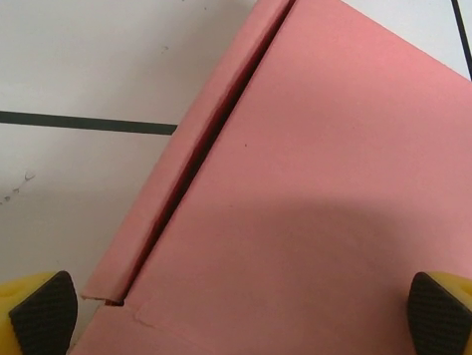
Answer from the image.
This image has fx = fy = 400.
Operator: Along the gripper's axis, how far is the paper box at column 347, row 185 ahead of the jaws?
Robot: Looking down the gripper's axis, the fingertips are behind the paper box at column 347, row 185 by 1.8cm.
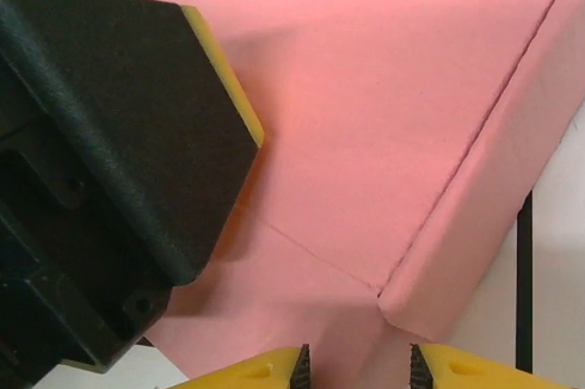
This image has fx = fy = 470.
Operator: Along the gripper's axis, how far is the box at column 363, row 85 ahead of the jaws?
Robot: Looking down the gripper's axis, the fingertips are behind the box at column 363, row 85 by 4.5cm.
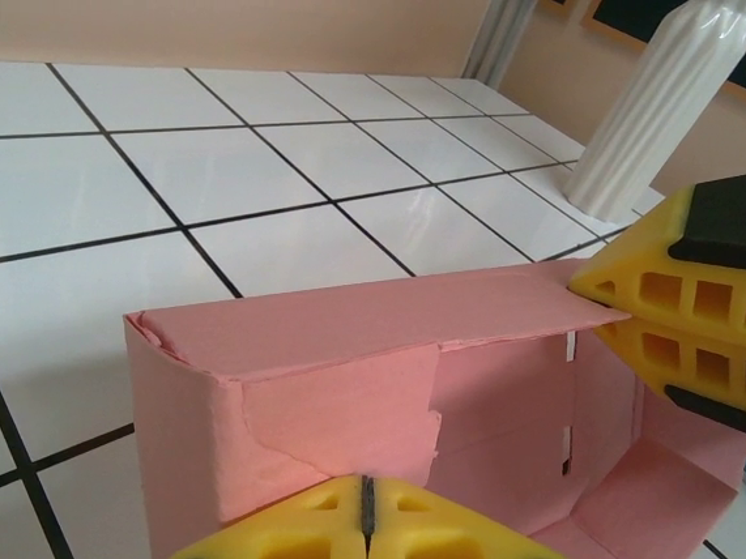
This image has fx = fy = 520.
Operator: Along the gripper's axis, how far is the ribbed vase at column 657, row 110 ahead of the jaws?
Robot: Looking down the gripper's axis, the fingertips are behind the ribbed vase at column 657, row 110 by 33.4cm.
